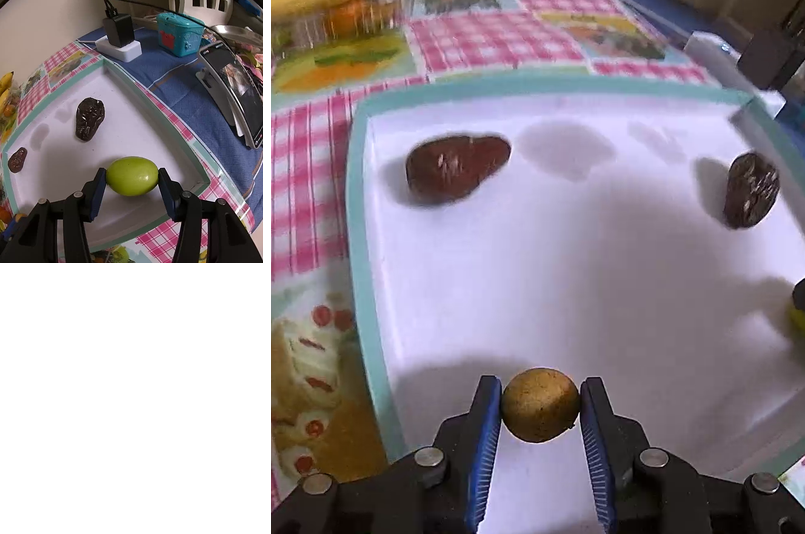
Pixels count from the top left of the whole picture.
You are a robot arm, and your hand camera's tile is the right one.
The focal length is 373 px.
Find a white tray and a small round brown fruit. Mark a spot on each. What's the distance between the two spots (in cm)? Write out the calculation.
White tray: at (361, 250), depth ≈ 13.3 cm
Small round brown fruit: at (541, 412), depth ≈ 11.2 cm
Offset in the image plane ≈ 8.7 cm
Depth offset = 13.3 - 11.2 = 2.1 cm
Straight-line distance = √(offset in the image plane² + depth offset²) = √(8.7² + 2.1²) = 8.9 cm
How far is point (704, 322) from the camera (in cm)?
17.5
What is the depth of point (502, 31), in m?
0.259
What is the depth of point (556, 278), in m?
0.170
